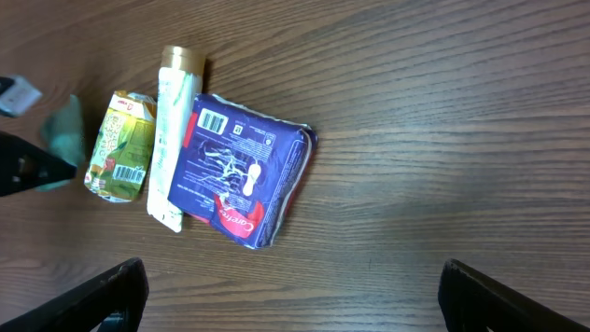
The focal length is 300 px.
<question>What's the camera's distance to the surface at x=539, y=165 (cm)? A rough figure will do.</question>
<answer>25 cm.</answer>
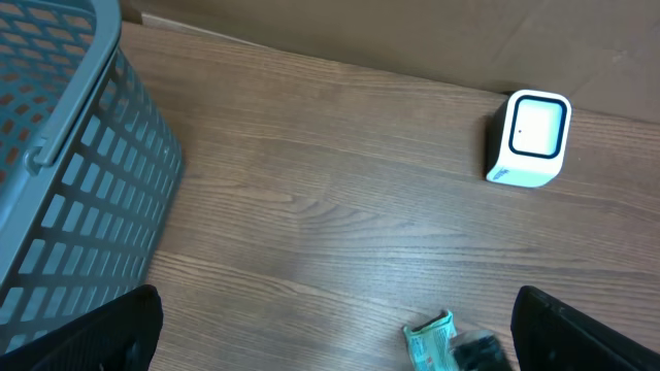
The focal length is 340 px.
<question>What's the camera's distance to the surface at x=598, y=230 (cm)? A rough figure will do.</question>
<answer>50 cm.</answer>
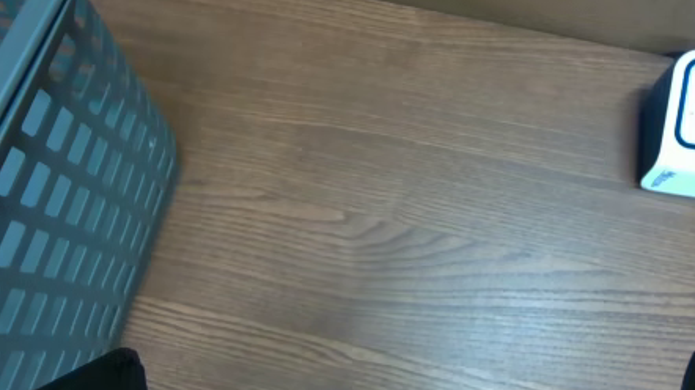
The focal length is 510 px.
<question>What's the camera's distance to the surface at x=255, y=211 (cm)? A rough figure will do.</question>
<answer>53 cm.</answer>
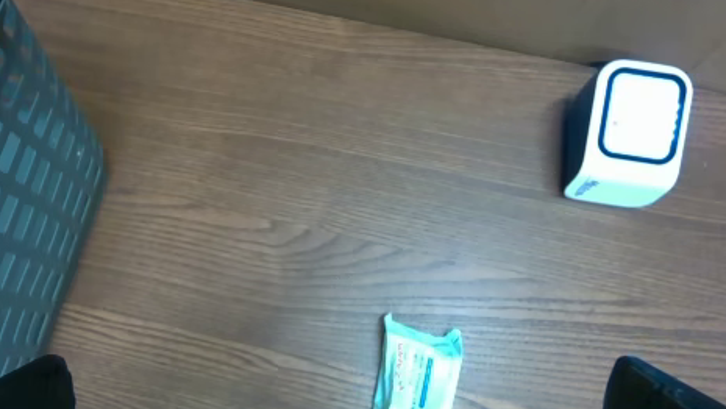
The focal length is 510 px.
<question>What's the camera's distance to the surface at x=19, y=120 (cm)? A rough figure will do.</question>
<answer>32 cm.</answer>
